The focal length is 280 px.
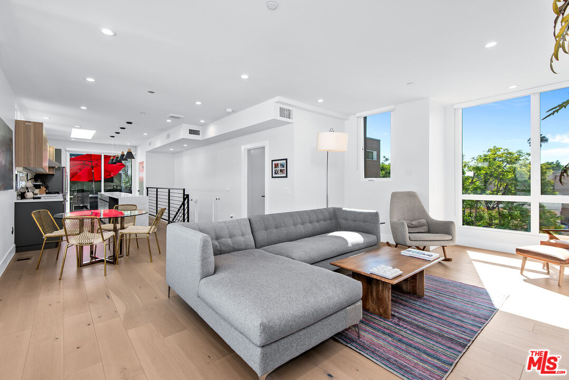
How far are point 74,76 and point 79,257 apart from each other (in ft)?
8.15

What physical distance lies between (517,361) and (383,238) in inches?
139

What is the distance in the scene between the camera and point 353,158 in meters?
5.93

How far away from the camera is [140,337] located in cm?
220

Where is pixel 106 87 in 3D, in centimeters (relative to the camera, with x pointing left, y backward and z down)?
(274, -436, -157)

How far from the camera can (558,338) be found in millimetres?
2238

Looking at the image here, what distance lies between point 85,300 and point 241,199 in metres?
3.80

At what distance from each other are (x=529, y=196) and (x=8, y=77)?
799cm

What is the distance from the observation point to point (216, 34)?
9.46 feet

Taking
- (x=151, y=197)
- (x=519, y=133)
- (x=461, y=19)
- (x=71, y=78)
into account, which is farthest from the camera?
(x=151, y=197)

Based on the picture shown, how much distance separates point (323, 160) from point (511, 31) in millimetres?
3357

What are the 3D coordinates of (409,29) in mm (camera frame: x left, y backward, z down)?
(-1238, -2801, -1588)

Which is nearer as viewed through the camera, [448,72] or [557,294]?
[557,294]

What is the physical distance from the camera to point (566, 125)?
4.32 m

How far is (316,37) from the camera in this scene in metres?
2.94

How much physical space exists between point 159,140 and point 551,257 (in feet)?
28.1

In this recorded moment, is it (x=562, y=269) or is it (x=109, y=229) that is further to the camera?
(x=109, y=229)

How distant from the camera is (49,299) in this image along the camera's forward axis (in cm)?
283

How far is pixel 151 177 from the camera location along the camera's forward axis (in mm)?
9234

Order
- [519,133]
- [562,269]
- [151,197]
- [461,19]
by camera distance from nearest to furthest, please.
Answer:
[461,19] → [562,269] → [519,133] → [151,197]

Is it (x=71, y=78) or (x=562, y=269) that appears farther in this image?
(x=71, y=78)

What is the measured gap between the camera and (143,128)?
7.38 meters

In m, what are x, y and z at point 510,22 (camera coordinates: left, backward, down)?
(-2.14, -2.69, -1.59)
